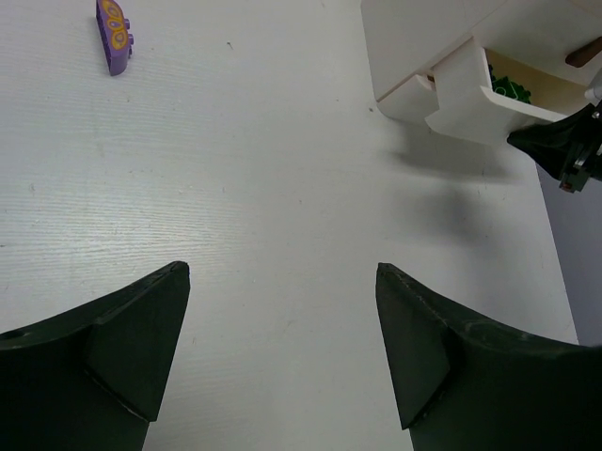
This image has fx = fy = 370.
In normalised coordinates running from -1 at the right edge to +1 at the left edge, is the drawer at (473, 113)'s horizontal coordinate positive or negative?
negative
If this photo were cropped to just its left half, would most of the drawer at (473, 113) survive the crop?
no
